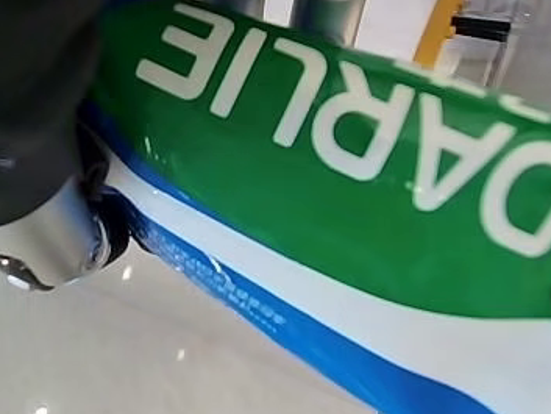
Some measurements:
**How far away from the viewer does pixel (x=219, y=27) sit? Reply in plain English.**
Close to 3.6 inches.

**depth from camera for pixel (x=86, y=33)
Reply in plain English.**
Close to 2.6 inches.

**Is pixel (x=476, y=305) nearer than 1 inch to the camera or not? Reply YES or NO.**
NO

**what is distance of pixel (x=497, y=221) to the camera
Reply in plain English.**
Estimated at 3.0 inches.

